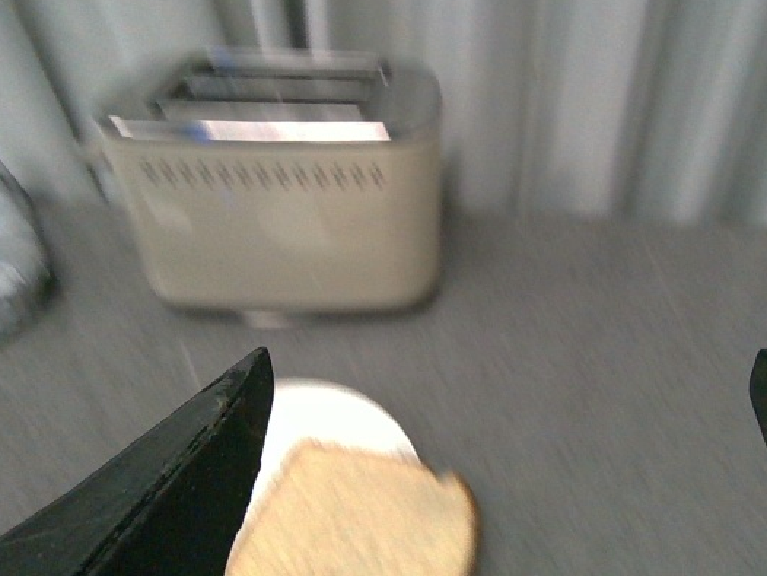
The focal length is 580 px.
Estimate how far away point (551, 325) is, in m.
0.505
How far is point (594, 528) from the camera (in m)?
0.356
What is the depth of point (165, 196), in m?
0.415
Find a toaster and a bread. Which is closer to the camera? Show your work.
Toaster: pixel (279, 181), depth: about 40.8 cm
Bread: pixel (343, 511), depth: about 33.8 cm
Comparison: 33.8 < 40.8
Closer to the camera: bread
